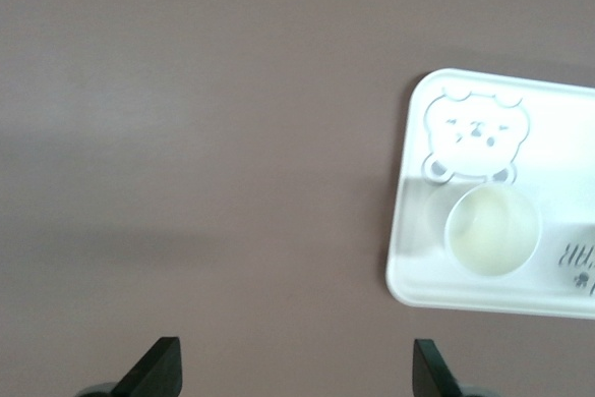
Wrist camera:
**Which of the tray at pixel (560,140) or the cup at pixel (491,229) is nearest the gripper's fingertips?**
It would be the cup.

